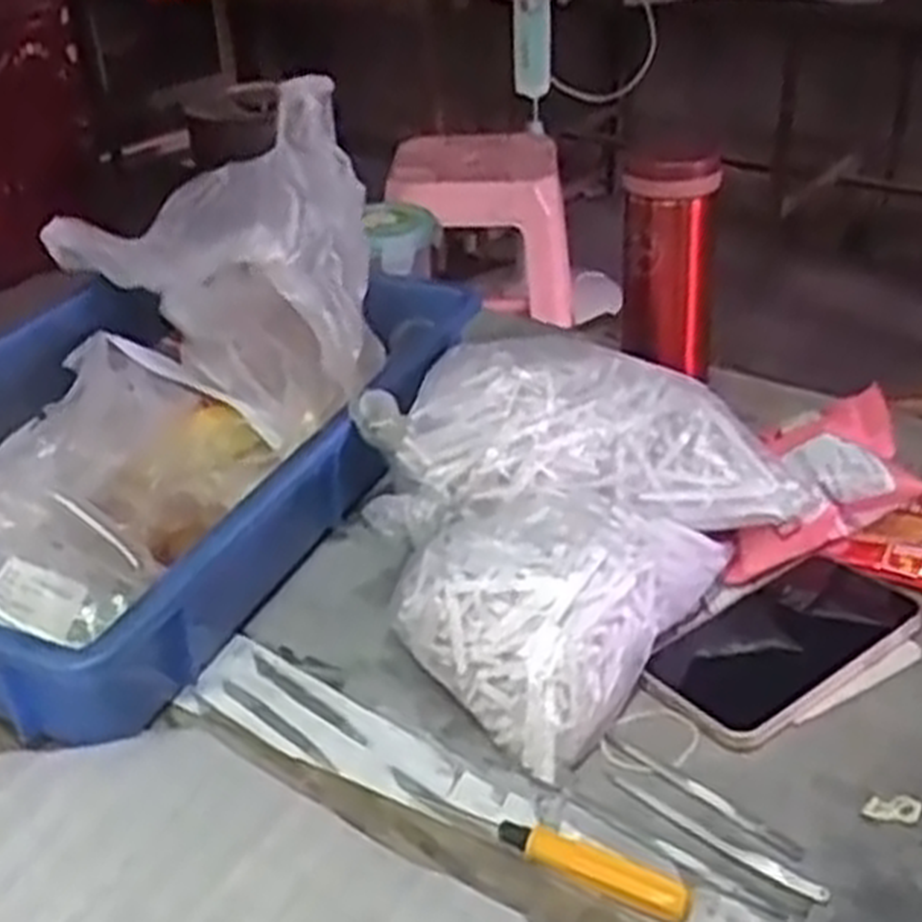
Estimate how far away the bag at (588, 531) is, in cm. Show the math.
Endpoints: (357, 399), (643, 670)
Real size ~ 21.5 cm
Apparent size = sqrt((643 - 357)**2 + (670 - 399)**2) = 394 px
Focal length ~ 1150 px
Distance from the camera = focal length * real size / apparent size = 1150 * 21.5 / 394 = 62.8 cm
